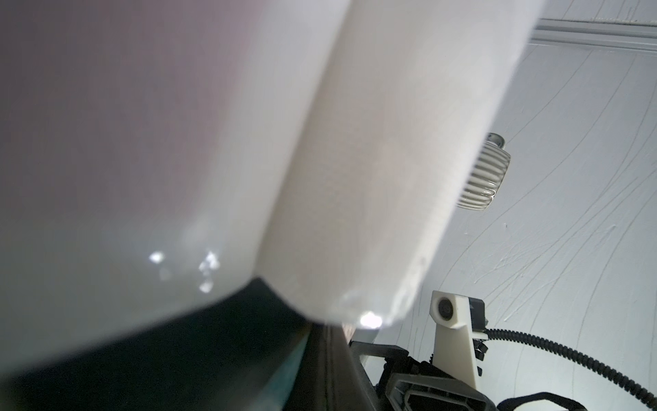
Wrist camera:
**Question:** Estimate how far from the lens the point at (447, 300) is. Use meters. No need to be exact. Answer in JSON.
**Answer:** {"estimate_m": 0.25}

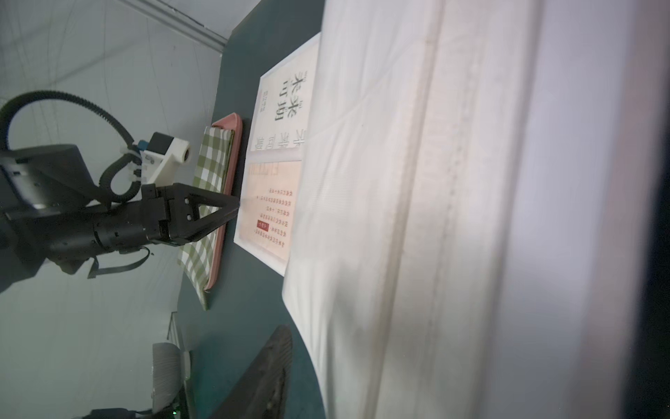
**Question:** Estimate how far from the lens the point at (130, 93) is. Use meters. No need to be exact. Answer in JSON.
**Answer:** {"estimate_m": 0.56}

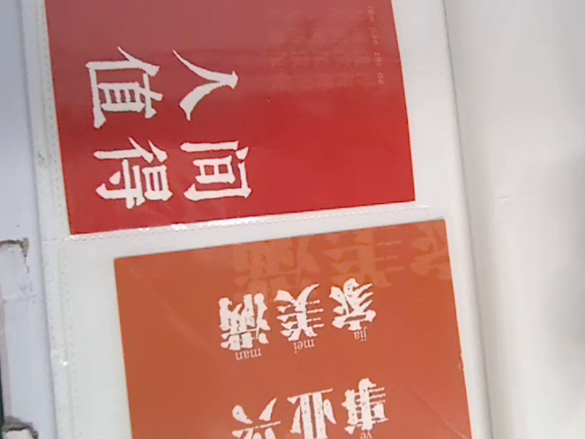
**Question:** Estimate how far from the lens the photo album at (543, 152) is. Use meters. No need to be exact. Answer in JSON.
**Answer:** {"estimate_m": 0.27}

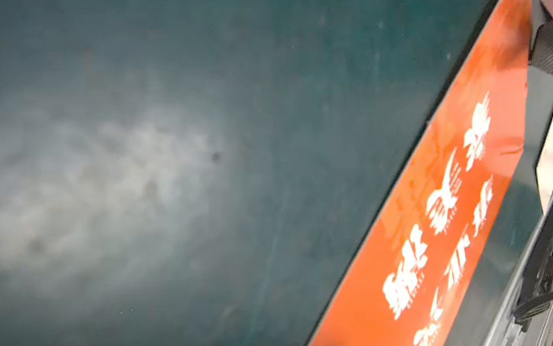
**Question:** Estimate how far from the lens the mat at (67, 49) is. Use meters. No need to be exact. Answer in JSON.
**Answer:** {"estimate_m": 0.04}

